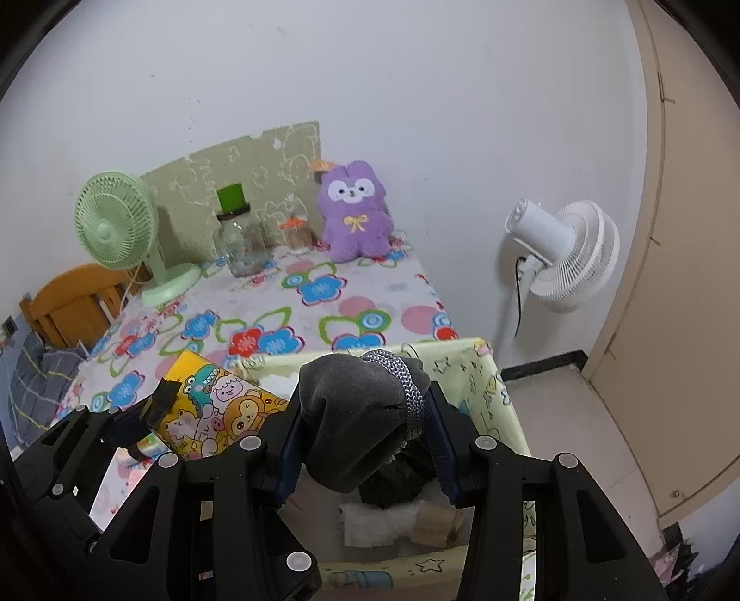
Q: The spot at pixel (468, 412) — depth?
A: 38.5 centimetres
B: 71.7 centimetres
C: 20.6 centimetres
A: C
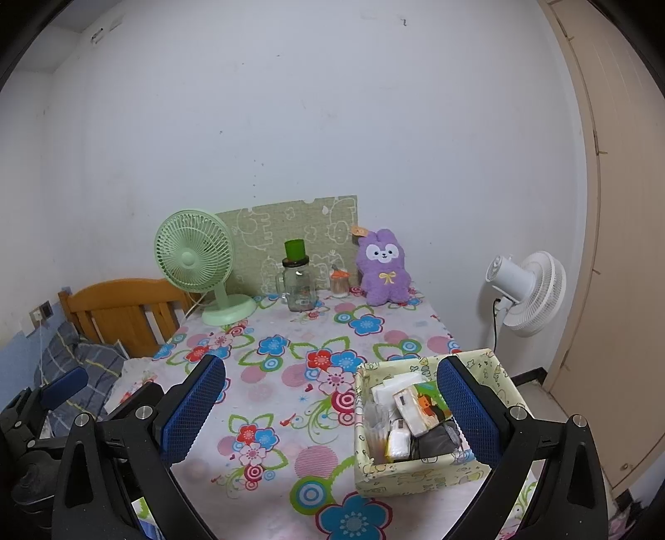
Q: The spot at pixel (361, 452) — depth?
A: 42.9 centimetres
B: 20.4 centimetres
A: B
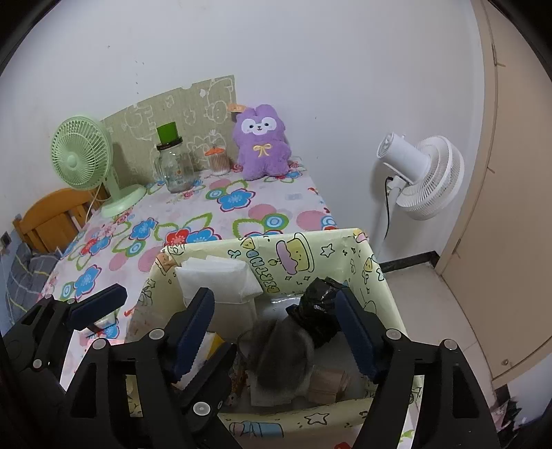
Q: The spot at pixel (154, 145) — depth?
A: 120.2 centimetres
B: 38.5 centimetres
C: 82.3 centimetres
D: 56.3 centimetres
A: D
